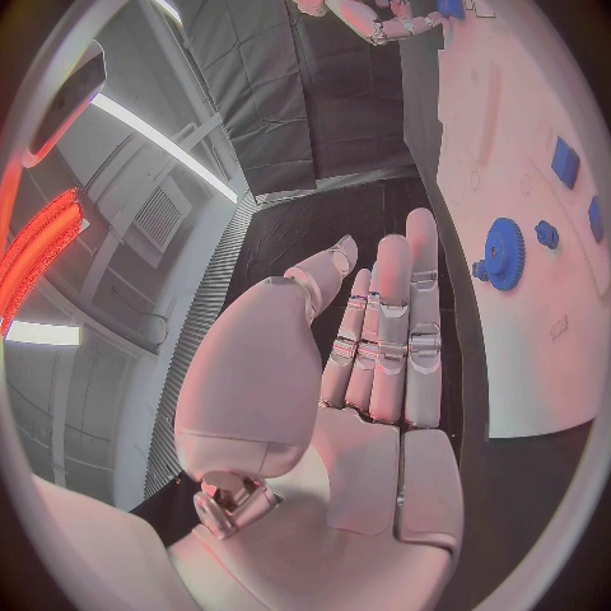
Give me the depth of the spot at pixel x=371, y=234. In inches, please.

33.6

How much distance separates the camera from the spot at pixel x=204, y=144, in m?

1.765

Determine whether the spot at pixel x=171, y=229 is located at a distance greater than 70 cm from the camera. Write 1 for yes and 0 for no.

1

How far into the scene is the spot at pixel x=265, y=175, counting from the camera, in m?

1.181

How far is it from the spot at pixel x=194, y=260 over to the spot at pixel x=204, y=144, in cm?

148.2

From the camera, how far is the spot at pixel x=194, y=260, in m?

1.531

